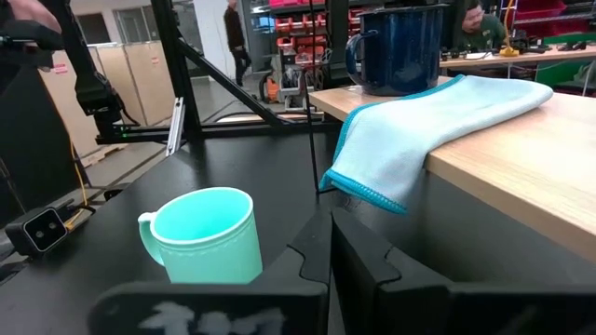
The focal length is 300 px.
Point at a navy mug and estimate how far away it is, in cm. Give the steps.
Location: (400, 35)
Endpoints: (346, 49), (440, 49)
Apparent size = 440 - 346 = 94 px
Actual size ~ 10.4 cm
Distance = focal length * actual size / apparent size = 300 * 10.4 / 94 = 33.2 cm
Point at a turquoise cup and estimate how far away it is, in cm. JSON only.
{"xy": [189, 245], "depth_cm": 22.5}
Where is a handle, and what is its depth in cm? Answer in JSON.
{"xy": [352, 42], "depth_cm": 31.9}
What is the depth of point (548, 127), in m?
0.210
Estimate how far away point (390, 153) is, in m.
0.206
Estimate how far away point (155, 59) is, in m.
3.468
